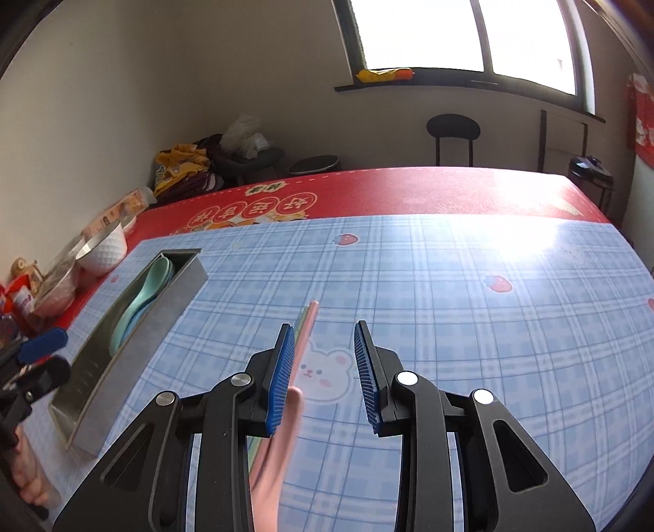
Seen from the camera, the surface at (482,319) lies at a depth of 176 millimetres.
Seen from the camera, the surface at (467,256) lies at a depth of 235 millimetres.
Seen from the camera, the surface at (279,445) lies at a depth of 131 millimetres.
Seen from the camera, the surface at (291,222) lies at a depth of 369 millimetres.
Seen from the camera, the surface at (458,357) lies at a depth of 159 millimetres.
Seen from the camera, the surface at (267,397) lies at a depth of 73 millimetres.
